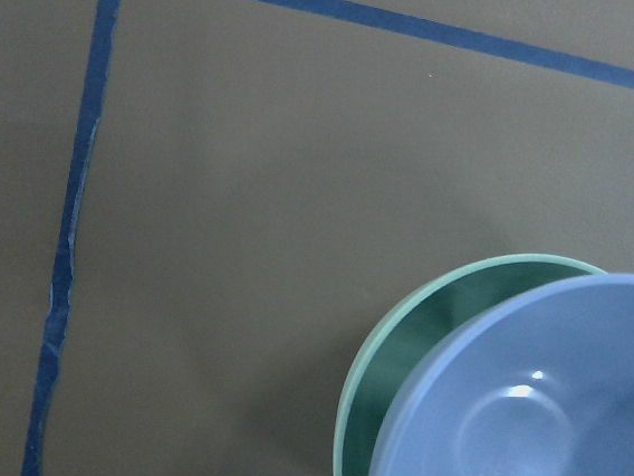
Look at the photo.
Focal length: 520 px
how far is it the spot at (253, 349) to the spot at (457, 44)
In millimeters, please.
About 185 millimeters
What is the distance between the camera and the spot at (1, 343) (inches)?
About 9.3 inches
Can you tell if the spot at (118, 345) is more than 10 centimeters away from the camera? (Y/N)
Y
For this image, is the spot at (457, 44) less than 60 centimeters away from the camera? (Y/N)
Y
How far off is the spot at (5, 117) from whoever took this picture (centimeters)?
About 23.8 centimeters
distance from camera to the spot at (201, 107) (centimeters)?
About 24.9 centimeters
